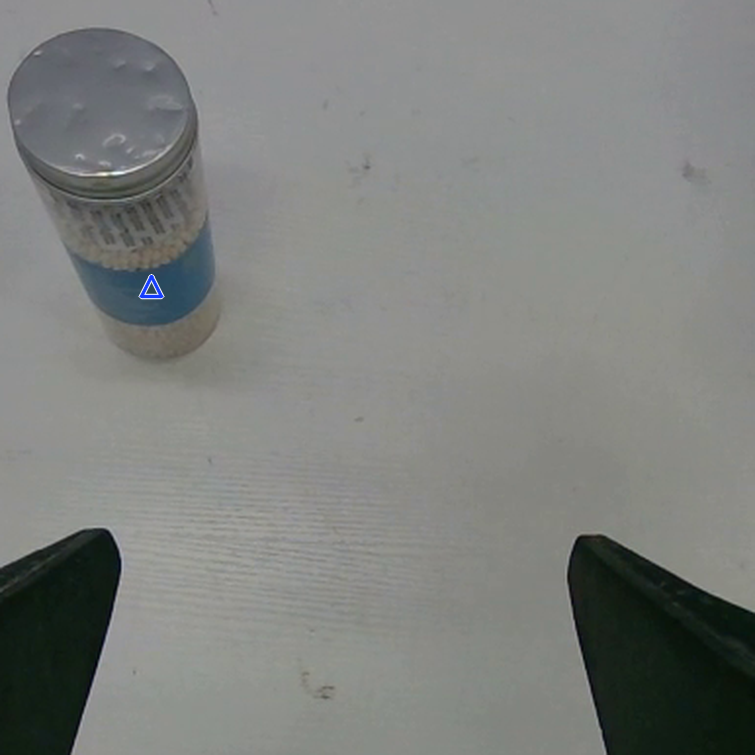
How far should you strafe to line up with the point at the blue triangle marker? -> Left by 82 mm
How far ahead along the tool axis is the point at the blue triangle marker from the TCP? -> 161 mm
